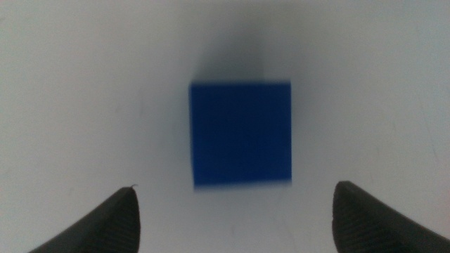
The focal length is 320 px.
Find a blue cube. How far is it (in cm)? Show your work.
Location: (241, 133)
Opposite edges: (239, 82), (242, 184)
Apparent span = sqrt((242 - 239)^2 + (184 - 82)^2) = 102 px
True span: about 5.2 cm
Depth = focal length * true span / apparent span = 320 * 5.2 / 102 = 16.3 cm
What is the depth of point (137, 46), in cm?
19.3
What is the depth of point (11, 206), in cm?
19.1
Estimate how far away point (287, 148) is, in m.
0.168
